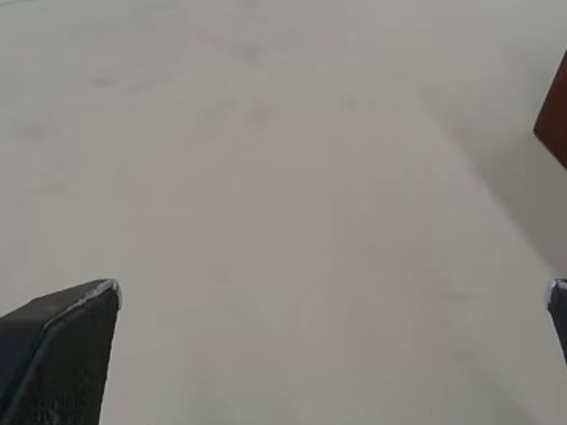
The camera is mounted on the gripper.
Q1. the depth at the spot at (251, 120) in cm? Round it. Reply in plain English.
A1. Relative to the camera, the spot at (251, 120) sits at a depth of 25 cm.

Q2. Does the spot at (298, 417) lie farther from the camera than the spot at (2, 98)? Return a boolean.
A2. false

Q3. Camera distance of the spot at (90, 392) in cm? Round it. Reply in plain English.
A3. The spot at (90, 392) sits 8 cm from the camera.

Q4. Find the distance between the spot at (564, 291) and the camera. I need it in cm. Round it. Reply in plain English.
A4. Along the camera's viewing axis, the spot at (564, 291) is 10 cm out.

Q5. how far apart the spot at (564, 291) and the spot at (466, 199)
I need it in cm. Round it. Reply in plain English.
A5. As the crow flies, the spot at (564, 291) to the spot at (466, 199) is 13 cm.

